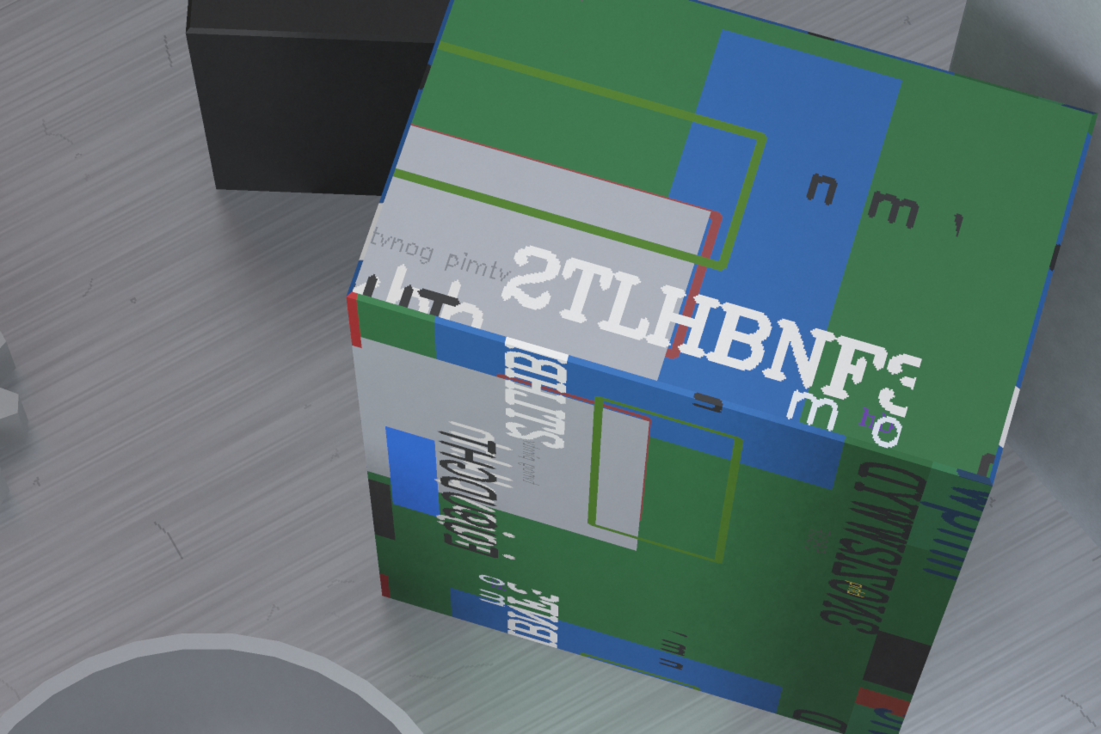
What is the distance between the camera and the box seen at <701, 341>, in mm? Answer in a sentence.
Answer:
It's 577 millimeters away.
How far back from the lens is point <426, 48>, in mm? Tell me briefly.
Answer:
Looks like 692 millimeters.
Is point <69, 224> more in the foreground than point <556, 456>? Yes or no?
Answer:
No
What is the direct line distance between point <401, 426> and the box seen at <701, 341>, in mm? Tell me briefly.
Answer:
About 73 millimeters apart.
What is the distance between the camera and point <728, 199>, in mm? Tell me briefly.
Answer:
Around 584 millimeters.
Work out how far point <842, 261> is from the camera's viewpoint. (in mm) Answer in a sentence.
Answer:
The camera is 581 millimeters from point <842, 261>.
